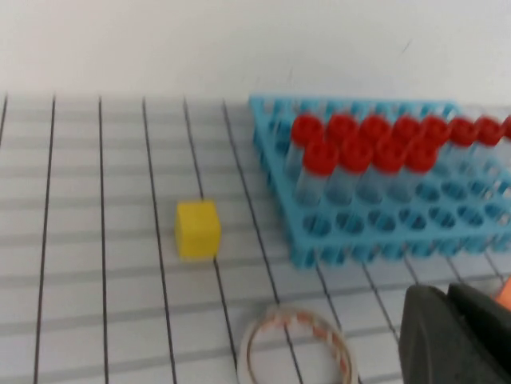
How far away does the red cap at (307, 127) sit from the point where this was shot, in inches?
17.7 in

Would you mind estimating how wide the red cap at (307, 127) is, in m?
0.029 m

